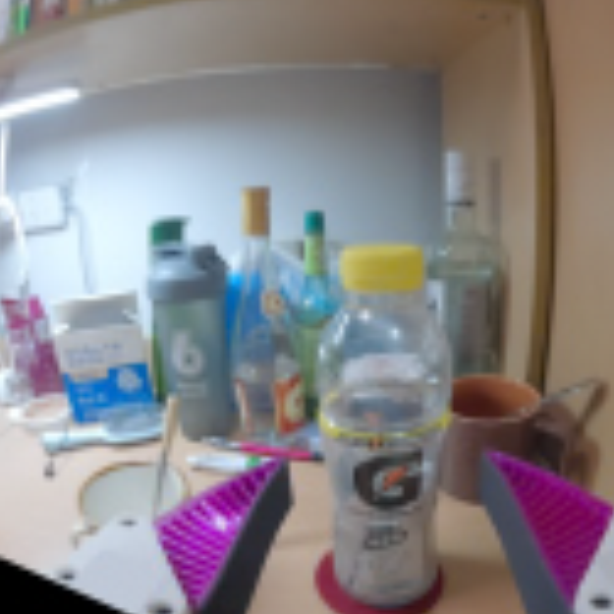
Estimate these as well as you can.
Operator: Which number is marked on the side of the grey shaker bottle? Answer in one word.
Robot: Six
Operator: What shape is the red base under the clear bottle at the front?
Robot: It is round, like a flat disc.
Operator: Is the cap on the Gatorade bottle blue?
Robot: No, it's yellow.
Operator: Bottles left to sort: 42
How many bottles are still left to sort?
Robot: 42 bottles
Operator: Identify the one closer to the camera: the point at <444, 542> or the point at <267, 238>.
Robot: point at <444, 542>
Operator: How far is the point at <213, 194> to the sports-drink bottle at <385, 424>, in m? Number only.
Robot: 0.624
